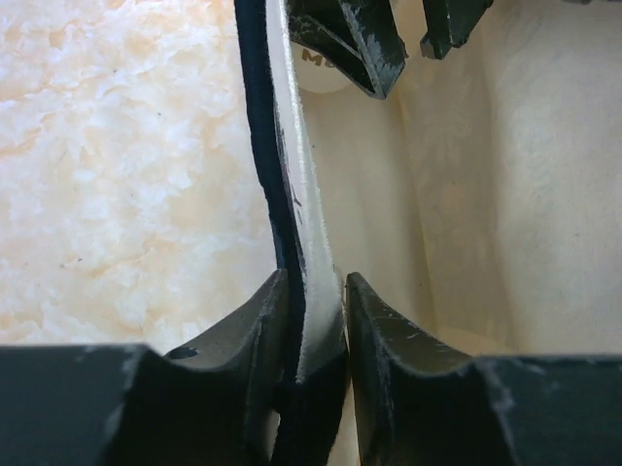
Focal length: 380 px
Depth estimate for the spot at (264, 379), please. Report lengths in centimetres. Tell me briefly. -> Relative to the camera, the spot at (264, 379) sits at a depth of 8.3 centimetres.
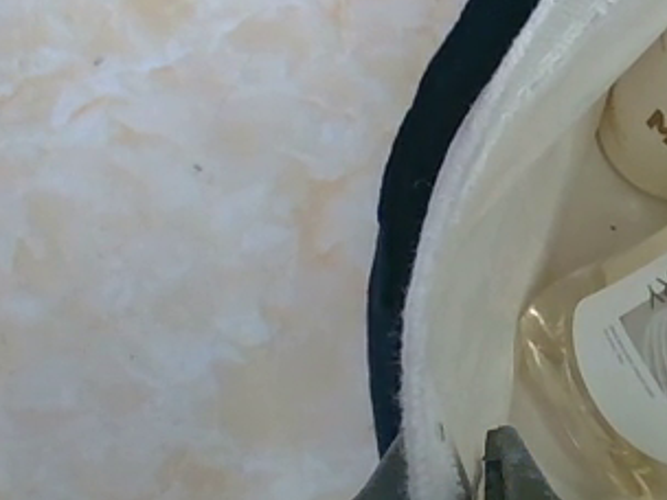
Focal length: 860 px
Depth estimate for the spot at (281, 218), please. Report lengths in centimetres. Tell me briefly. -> Relative to the camera, the spot at (281, 218) sits at a depth of 35.0 centimetres.
